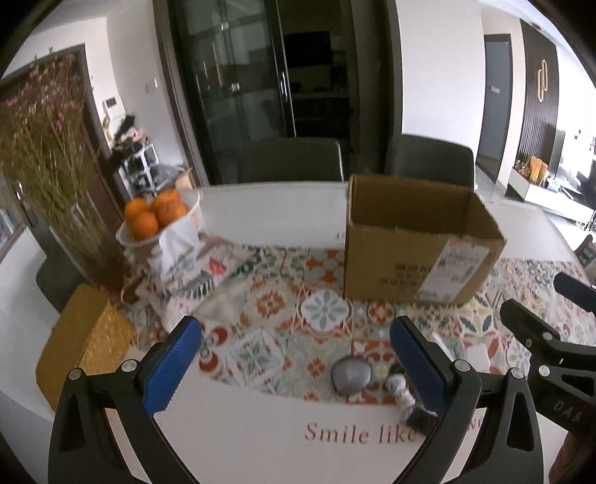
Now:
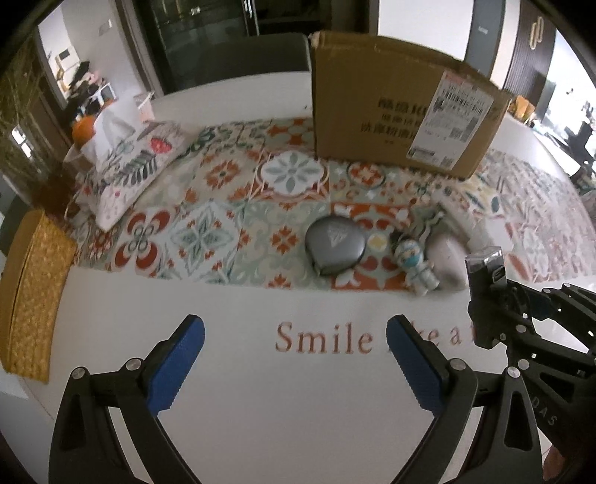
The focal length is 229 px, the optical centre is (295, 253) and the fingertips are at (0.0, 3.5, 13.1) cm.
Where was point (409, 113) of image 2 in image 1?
[417, 271]
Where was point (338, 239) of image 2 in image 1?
[353, 375]
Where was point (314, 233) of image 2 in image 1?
[337, 368]
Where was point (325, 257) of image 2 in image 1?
[343, 386]
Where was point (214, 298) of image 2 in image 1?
[264, 403]
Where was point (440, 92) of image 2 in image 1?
[443, 255]
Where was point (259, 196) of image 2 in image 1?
[299, 330]
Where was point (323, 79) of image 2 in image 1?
[354, 249]
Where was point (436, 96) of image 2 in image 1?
[440, 258]
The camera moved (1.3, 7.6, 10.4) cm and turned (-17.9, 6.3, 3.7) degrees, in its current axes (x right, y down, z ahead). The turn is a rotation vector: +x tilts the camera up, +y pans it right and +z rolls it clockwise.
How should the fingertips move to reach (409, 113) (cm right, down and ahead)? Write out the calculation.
In image 1: (417, 271)
Lens distortion: too large to triangulate
Estimated depth ≈ 19.3 cm
Right of the camera ≈ 12.4 cm
Down from the camera ≈ -15.2 cm
Offset = (right, down, depth) - fingertips = (12.4, -15.2, 19.3) - (0.0, 3.5, 13.1) = (12.4, -18.7, 6.2) cm
Between the fingers? no
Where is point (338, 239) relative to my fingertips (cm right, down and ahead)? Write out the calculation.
In image 1: (353, 375)
Lens distortion: too large to triangulate
Estimated depth ≈ 19.2 cm
Right of the camera = (x - centre x) × depth / focal length = (338 - 295) × 19.2 / 229 = 3.6 cm
Down from the camera = (y - centre y) × depth / focal length = (239 - 253) × 19.2 / 229 = -1.2 cm
Offset = (right, down, depth) - fingertips = (3.6, -1.2, 19.2) - (0.0, 3.5, 13.1) = (3.6, -4.7, 6.1) cm
Between the fingers? no
